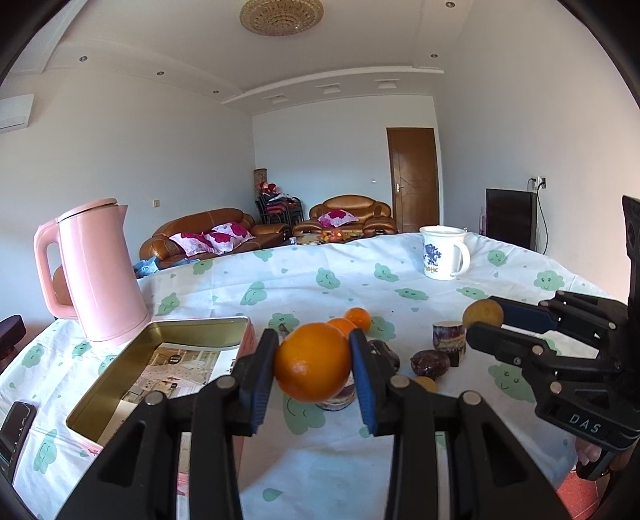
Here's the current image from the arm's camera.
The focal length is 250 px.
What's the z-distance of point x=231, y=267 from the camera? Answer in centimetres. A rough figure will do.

It's 47 centimetres away.

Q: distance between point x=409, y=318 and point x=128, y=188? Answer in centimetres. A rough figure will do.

Close to 291 centimetres.

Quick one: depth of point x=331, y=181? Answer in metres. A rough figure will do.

It's roughly 4.22 metres from the lens.

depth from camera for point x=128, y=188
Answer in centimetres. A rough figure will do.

I'd estimate 200 centimetres.

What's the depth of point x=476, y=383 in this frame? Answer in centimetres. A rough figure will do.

18 centimetres or so.

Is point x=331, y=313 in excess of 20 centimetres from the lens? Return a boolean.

True

